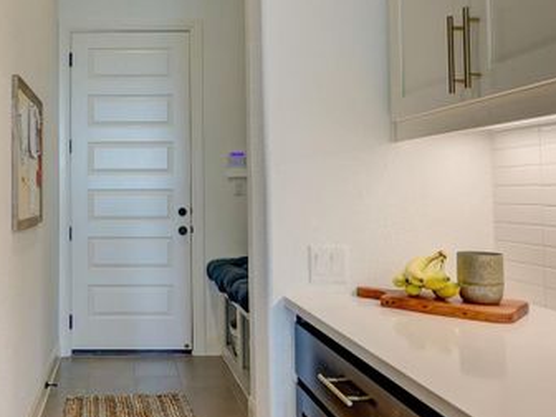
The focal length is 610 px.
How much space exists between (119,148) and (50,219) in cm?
80

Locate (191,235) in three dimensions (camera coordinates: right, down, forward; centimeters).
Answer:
(-63, 19, 425)

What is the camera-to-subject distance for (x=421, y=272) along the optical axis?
169 cm

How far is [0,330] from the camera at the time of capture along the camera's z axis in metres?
1.99

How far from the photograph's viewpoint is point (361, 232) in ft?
5.95

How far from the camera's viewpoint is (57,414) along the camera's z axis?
2999mm

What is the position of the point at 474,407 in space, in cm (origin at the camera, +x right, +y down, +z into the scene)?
(25, 27, 94)

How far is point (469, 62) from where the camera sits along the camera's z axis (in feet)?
4.68

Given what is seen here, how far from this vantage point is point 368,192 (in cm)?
182

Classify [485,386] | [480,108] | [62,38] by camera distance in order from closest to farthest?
1. [485,386]
2. [480,108]
3. [62,38]

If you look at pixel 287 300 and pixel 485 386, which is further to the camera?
pixel 287 300

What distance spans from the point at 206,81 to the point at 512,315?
3.08 m

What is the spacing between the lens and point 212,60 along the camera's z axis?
167 inches

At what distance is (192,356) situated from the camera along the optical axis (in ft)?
13.8

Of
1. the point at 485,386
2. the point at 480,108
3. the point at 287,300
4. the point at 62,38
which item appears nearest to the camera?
the point at 485,386

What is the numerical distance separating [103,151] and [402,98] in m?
2.80

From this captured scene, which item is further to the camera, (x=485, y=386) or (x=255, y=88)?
(x=255, y=88)

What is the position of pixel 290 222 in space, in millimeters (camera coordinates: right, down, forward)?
(15, 35, 1757)

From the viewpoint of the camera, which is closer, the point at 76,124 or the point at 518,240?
the point at 518,240

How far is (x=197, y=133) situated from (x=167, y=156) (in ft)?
0.87

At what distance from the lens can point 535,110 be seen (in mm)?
1303

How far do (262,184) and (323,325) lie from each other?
1.61 feet

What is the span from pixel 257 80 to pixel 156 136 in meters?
2.48
